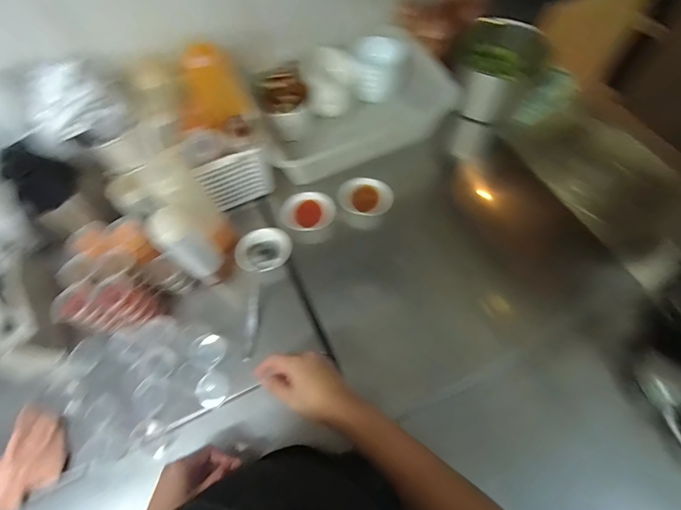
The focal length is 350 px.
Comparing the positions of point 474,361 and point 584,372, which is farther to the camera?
point 474,361

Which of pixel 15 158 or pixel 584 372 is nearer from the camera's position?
pixel 15 158

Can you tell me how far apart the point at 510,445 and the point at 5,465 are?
84.1 centimetres

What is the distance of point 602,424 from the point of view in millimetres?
576

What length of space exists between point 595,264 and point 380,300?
0.490m

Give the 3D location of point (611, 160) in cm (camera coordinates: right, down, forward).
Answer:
(58.4, -20.3, 75.4)

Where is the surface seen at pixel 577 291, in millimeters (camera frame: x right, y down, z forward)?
(493, 75, 726)

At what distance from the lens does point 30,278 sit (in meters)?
0.590

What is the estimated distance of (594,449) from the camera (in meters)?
0.565

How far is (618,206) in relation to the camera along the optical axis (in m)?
0.732

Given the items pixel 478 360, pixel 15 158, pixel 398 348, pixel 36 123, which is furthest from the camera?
pixel 398 348

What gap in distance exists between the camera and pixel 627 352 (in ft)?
1.933

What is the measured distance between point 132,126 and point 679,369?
96.9 centimetres

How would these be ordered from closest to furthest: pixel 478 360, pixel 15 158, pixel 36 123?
pixel 15 158, pixel 36 123, pixel 478 360

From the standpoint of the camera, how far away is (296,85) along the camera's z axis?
2.433 ft

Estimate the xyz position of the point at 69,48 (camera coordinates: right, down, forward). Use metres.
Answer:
(-0.471, -0.359, 0.608)

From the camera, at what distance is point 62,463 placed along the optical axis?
0.530m

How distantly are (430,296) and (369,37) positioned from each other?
627 millimetres

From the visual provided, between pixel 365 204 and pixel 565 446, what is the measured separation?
0.559 metres

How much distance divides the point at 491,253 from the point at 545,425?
0.390 m

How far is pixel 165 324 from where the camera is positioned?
0.625m

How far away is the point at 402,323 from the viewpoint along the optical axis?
0.920m

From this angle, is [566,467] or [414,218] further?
[414,218]
